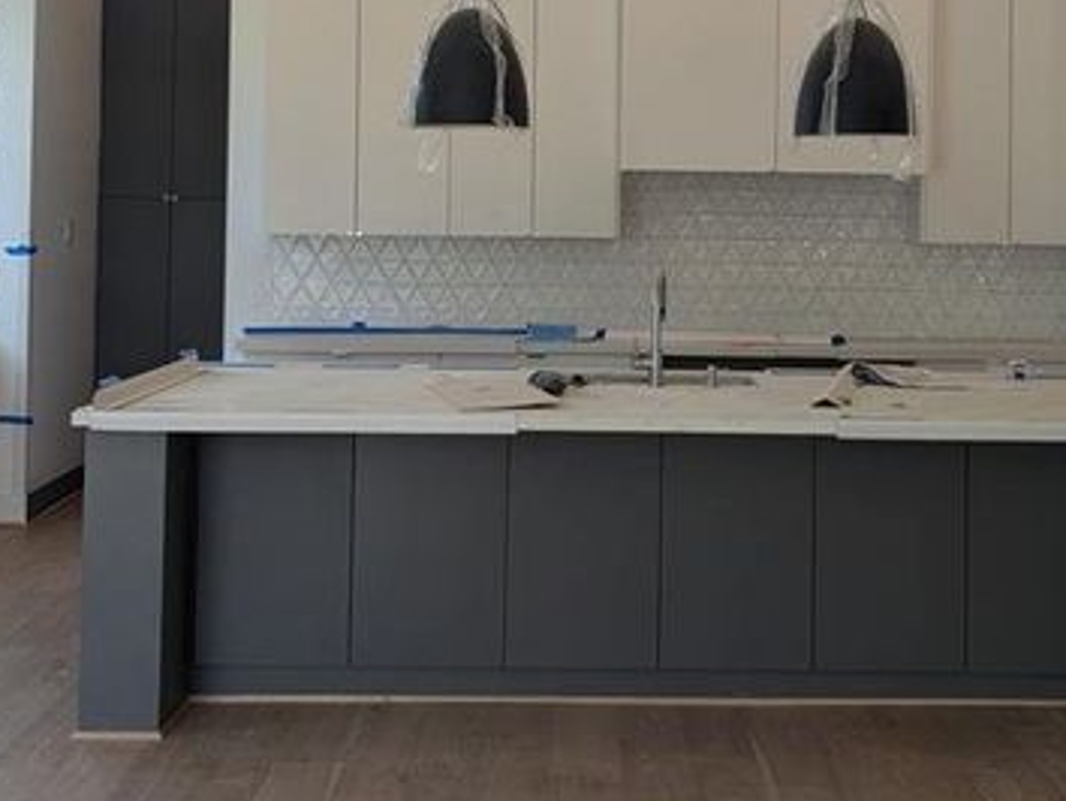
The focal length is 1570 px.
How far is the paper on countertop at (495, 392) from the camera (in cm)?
434.6
